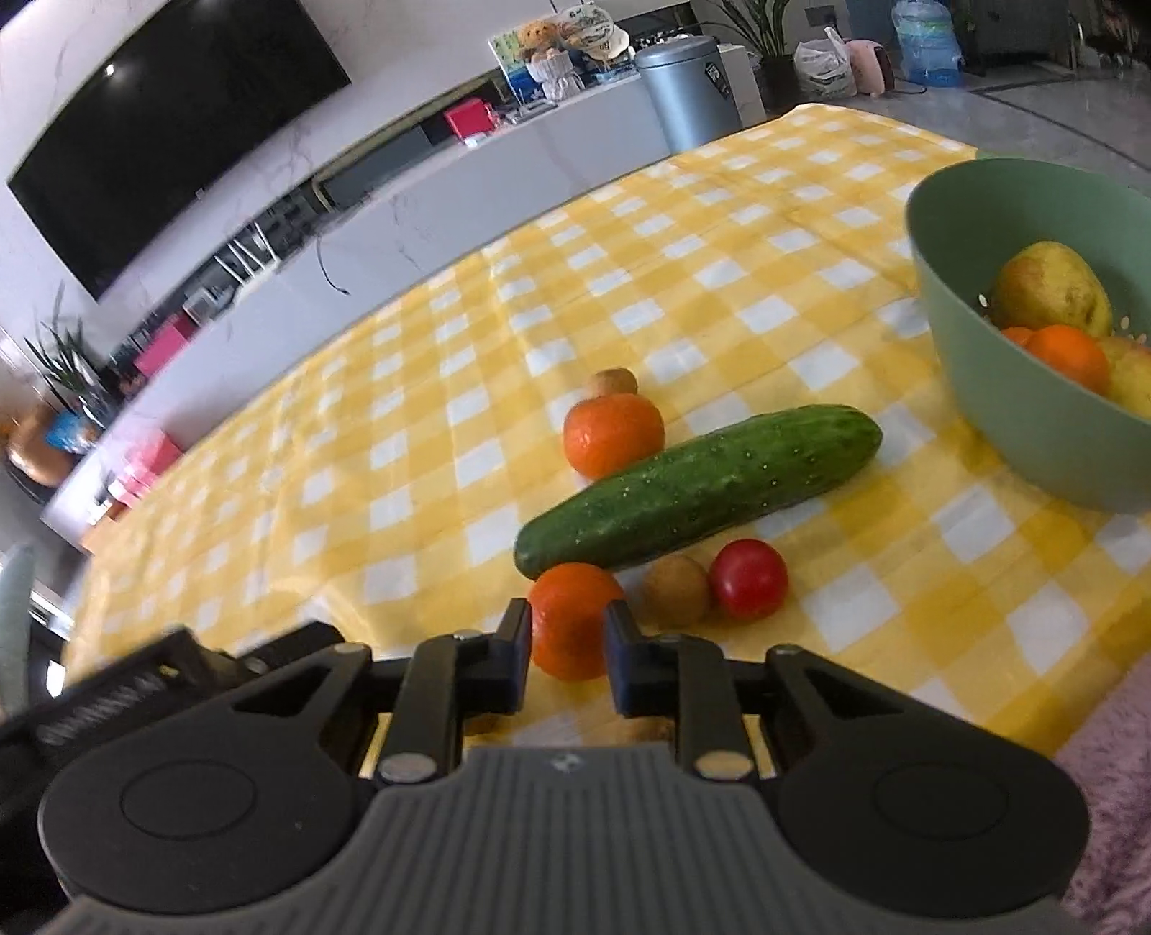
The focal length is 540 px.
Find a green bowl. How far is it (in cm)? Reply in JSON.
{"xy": [977, 212], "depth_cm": 18.2}
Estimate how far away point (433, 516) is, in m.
0.29
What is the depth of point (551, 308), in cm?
36.9
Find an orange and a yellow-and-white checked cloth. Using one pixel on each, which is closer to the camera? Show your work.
Orange: pixel (569, 598), depth ≈ 16.7 cm
Yellow-and-white checked cloth: pixel (745, 270), depth ≈ 31.2 cm
Comparison: 16.7 < 31.2
Closer: orange
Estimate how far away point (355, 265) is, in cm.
145.6
